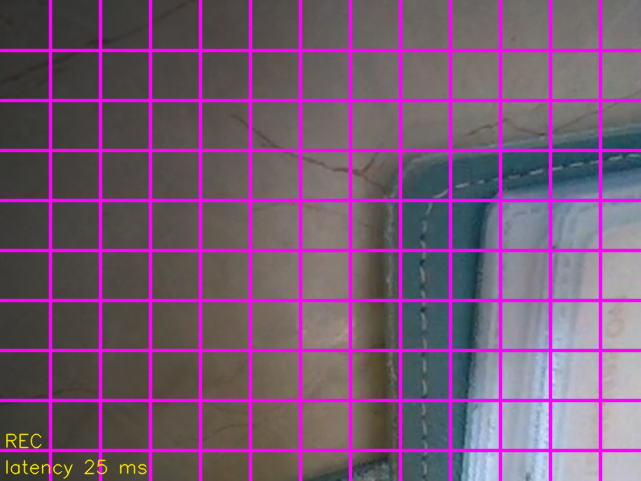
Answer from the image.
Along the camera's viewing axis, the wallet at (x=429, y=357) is 3.3 inches out.
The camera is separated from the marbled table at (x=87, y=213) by 2.7 inches.
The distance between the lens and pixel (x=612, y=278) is 3.4 inches.
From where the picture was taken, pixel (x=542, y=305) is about 3.3 inches away.
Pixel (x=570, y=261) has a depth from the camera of 3.3 inches.
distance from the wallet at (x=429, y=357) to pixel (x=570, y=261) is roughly 0.8 inches
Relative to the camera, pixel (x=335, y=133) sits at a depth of 3.0 inches.
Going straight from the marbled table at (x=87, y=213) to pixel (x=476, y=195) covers 1.7 inches.
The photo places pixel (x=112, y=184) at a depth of 2.7 inches.
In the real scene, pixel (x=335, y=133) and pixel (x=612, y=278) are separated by 1.5 inches, point to point.
